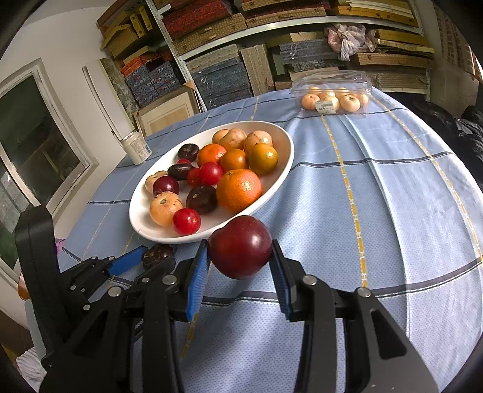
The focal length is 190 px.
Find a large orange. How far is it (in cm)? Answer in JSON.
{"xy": [238, 189], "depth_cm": 18.1}
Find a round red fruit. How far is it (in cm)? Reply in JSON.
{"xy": [187, 220], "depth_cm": 19.0}
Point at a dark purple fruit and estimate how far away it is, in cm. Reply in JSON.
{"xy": [202, 199], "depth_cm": 21.7}
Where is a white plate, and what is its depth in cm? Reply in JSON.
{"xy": [139, 217], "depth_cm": 24.3}
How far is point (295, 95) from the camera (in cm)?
36.3
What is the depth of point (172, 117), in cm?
131.9
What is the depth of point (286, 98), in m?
0.45
